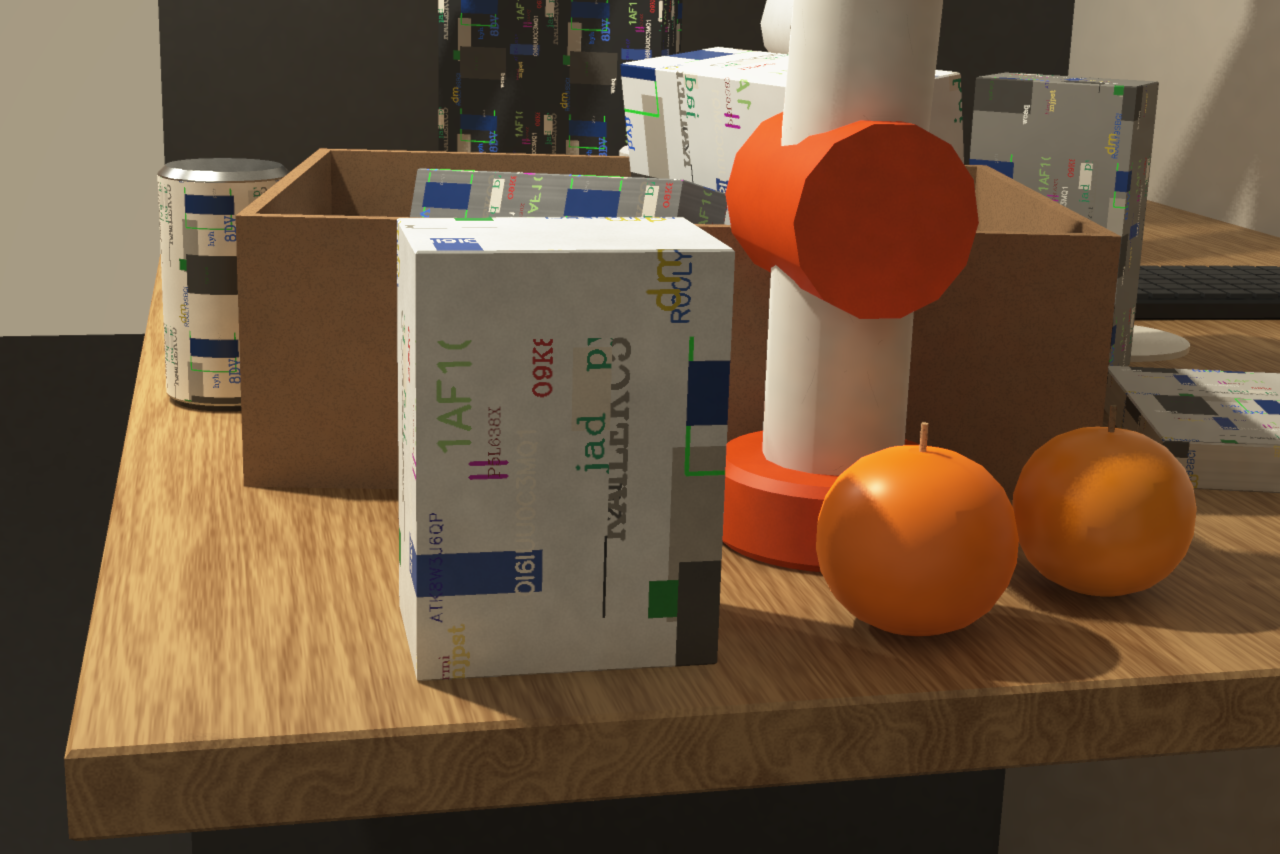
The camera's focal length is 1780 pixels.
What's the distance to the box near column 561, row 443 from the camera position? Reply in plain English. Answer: Its depth is about 57.1 centimeters.
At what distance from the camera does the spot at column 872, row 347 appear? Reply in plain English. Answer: Looks like 69.2 centimeters.
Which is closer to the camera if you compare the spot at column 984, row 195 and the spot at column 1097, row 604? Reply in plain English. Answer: The spot at column 1097, row 604 is closer.
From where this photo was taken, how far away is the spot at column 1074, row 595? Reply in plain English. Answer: Maybe 68.0 centimeters.
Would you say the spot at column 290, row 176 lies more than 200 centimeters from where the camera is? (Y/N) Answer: N
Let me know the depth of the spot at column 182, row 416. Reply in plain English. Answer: It's about 89.5 centimeters away.
